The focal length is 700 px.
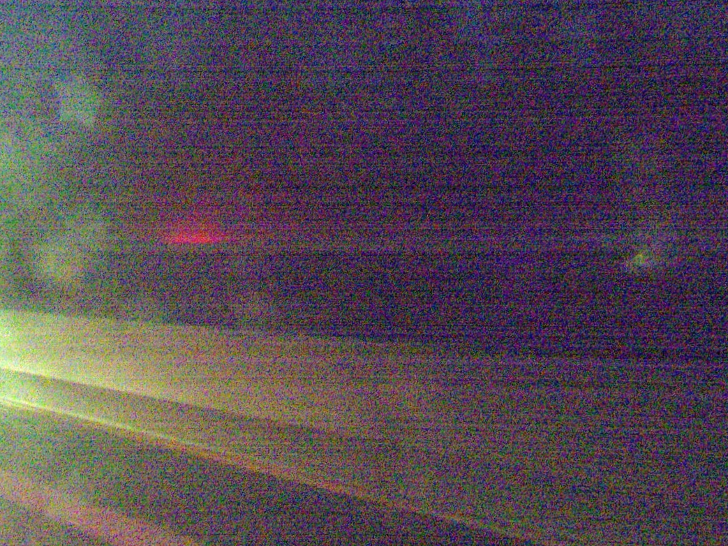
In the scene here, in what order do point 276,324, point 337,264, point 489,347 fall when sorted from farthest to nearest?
point 337,264 → point 276,324 → point 489,347

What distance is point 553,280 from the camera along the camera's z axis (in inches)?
204

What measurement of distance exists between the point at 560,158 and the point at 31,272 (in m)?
29.7

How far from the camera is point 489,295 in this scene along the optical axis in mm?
5190

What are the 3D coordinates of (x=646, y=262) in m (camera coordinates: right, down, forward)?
(1.92, -0.07, 5.06)

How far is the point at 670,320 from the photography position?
4.36 metres

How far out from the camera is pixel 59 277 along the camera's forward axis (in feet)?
28.1

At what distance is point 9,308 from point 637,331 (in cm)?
634

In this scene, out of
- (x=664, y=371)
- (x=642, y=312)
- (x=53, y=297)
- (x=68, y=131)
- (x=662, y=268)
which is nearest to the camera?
(x=68, y=131)

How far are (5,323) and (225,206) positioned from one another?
42.0 metres

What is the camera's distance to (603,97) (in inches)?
1396

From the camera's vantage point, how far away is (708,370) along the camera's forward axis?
3.47m

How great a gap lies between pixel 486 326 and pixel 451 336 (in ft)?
1.00

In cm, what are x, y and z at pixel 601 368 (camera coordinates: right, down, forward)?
(120, 47, 374)

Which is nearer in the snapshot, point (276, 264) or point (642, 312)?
point (642, 312)

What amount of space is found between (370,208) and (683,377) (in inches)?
1375

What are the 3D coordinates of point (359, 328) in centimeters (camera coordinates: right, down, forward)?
(-5, 37, 488)

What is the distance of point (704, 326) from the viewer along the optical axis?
4175mm

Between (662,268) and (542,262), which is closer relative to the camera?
(662,268)

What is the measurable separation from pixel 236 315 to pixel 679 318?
3186 mm

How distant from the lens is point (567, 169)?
1390 inches

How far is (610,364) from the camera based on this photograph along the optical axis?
3.73 m

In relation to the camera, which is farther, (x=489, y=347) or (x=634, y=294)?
(x=634, y=294)
